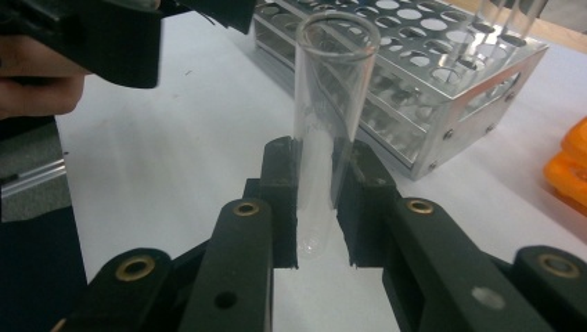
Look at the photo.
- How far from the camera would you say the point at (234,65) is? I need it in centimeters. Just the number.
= 32.8
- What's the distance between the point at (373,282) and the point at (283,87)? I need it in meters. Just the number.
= 0.200
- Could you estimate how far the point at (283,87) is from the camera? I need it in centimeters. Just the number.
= 29.8
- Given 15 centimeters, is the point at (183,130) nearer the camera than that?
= no
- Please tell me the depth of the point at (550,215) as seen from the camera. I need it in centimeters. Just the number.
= 19.8
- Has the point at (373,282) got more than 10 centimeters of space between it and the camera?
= yes
